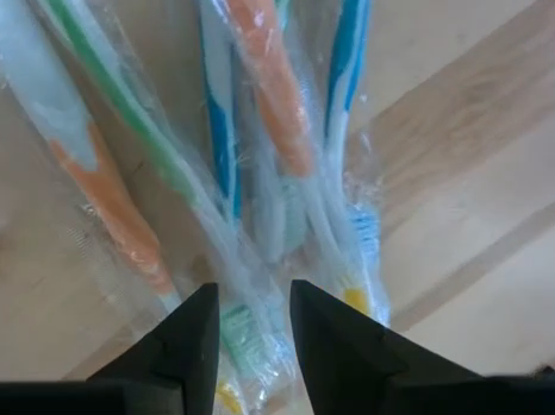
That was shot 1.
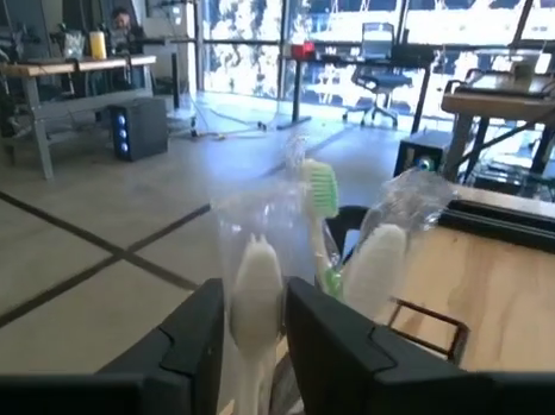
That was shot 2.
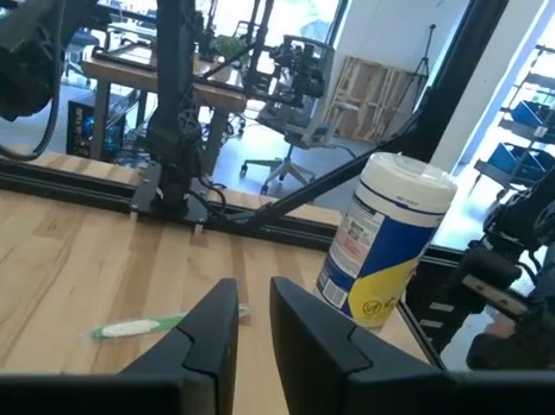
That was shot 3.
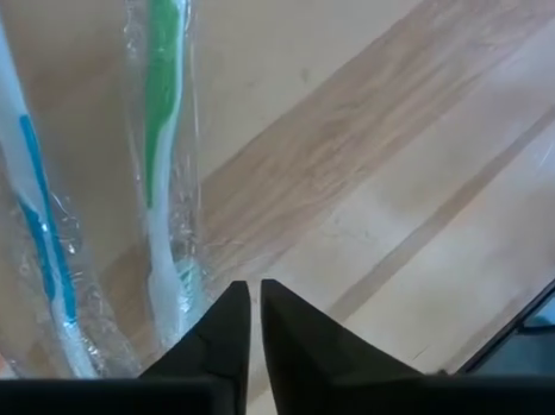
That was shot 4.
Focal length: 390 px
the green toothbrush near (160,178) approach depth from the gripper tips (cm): 1.6
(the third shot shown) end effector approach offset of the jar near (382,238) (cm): 32.0
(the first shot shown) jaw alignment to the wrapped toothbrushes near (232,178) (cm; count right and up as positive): -0.7, 2.8
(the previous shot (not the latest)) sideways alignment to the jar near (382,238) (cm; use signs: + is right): 17.8
